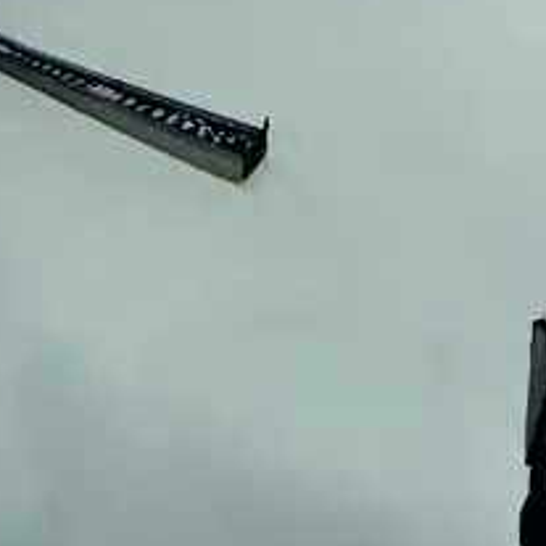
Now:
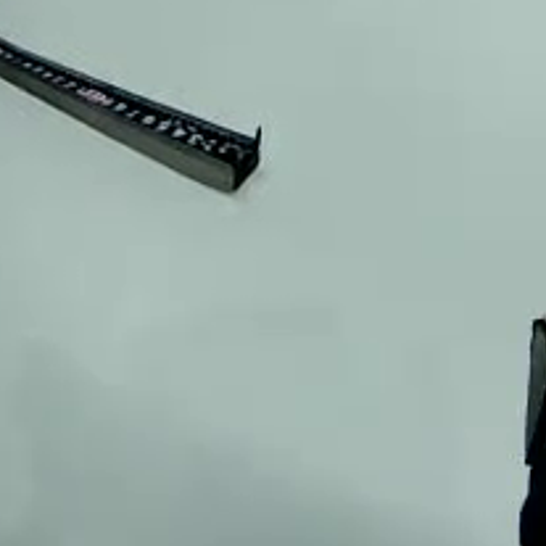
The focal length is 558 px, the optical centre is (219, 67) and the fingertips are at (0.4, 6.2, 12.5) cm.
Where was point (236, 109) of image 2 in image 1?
[242, 105]
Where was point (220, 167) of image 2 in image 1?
[229, 158]
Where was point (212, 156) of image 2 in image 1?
[221, 147]
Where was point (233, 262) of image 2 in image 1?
[239, 256]
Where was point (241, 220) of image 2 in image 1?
[249, 213]
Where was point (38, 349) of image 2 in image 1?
[45, 344]
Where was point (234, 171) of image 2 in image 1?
[243, 161]
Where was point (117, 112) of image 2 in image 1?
[126, 106]
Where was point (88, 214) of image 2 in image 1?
[100, 207]
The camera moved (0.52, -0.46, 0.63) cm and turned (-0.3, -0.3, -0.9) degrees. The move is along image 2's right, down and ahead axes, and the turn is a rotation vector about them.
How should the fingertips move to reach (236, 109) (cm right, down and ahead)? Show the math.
In image 1: (242, 105)
Lens distortion: small
Without the rotation = (242, 105) rotated by (0.3, 0.3, 0.9) degrees = (244, 102)
Disparity in x = 244 - 236 = 8 px, too small to triangulate
Depth ≈ 32.0 cm
Right of the camera = (x - centre x) · depth / focal length = (236 - 219) · 32.0 / 558 = 1.0 cm
Down from the camera = (y - centre y) · depth / focal length = (109 - 67) · 32.0 / 558 = 2.4 cm
Offset = (right, down, depth) - fingertips = (1.0, 2.4, 32.0) - (0.4, 6.2, 12.5) = (0.6, -3.8, 19.5) cm
Would closing now pinch that exact spot? no
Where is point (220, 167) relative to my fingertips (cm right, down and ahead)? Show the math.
In image 1: (229, 158)
Lens distortion: small
Without the rotation = (229, 158) rotated by (0.3, 0.3, 0.9) degrees = (231, 155)
Disparity in y = 155 - 167 = -12 px
Pixels from centre = 155 - 67 = 88 px
Depth = (focal length · move down - pixels from centre · move ahead) / disparity = (558 · (-0.46) - 88 · 0.63) / (-12) = (-256.68 - 55.44) / (-12) = -312.12 / (-12) = 26.0 cm
Right of the camera = (x - centre x) · depth / focal length = (220 - 219) · 26.0 / 558 = 0.0 cm
Down from the camera = (y - centre y) · depth / focal length = (167 - 67) · 26.0 / 558 = 4.7 cm
Offset = (right, down, depth) - fingertips = (0.0, 4.7, 26.0) - (0.4, 6.2, 12.5) = (-0.4, -1.5, 13.5) cm
Would closing now pinch that exact spot? no
